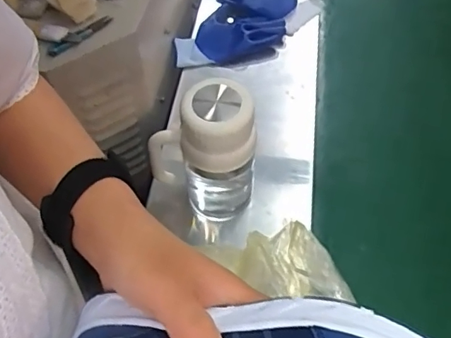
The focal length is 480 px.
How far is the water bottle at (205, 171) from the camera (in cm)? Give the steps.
Endpoints: (205, 78), (205, 243)
Actual size ≈ 22.1 cm
Size in the image = 243 - 78 = 165 px
Distance from the camera = focal length × actual size / size in the image = 480 × 22.1 / 165 = 64.3 cm
